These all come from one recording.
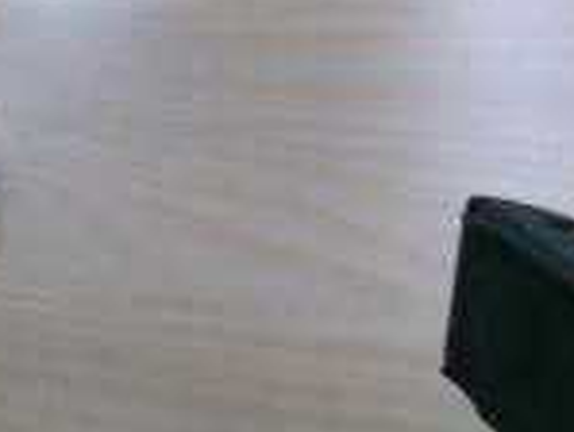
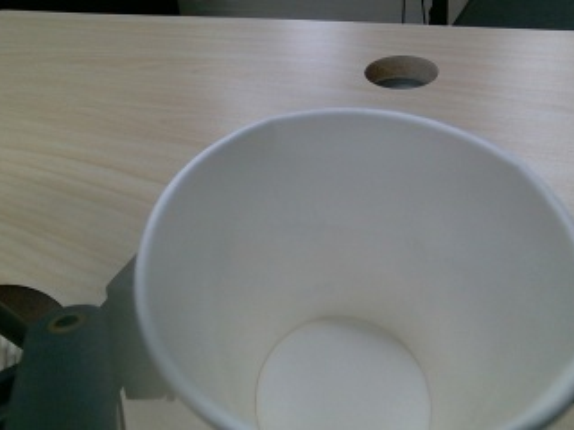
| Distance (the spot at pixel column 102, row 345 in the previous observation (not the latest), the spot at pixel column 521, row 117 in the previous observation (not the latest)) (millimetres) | 136 |
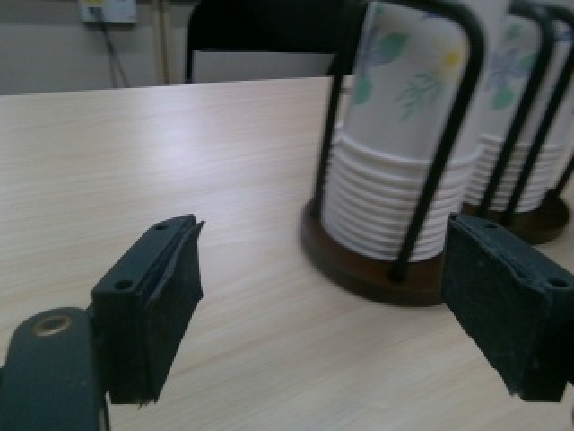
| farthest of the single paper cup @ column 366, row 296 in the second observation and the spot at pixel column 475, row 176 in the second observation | single paper cup @ column 366, row 296 in the second observation |
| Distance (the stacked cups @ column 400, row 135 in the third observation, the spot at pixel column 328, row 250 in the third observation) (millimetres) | 69 |
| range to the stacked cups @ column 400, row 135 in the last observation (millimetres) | 170 |
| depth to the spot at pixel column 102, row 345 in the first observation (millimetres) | 170 |
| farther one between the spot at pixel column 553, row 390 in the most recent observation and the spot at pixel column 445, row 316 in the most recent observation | spot at pixel column 445, row 316 in the most recent observation |
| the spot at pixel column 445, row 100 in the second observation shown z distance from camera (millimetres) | 233 |
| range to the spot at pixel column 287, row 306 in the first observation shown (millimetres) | 183 |
